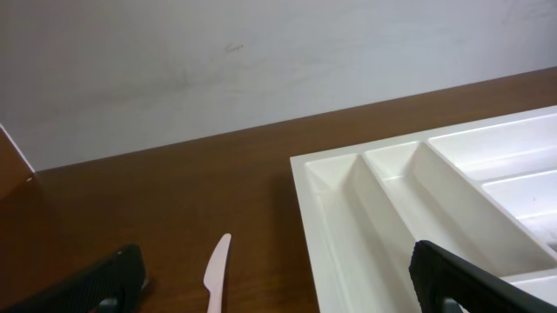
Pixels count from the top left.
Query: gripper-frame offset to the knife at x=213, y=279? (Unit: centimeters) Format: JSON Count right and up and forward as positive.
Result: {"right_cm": -6.9, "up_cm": -17.5, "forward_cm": 14.0}
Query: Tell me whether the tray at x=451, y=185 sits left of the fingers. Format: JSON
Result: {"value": false}
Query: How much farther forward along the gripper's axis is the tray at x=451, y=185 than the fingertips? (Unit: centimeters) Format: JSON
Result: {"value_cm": 19.6}
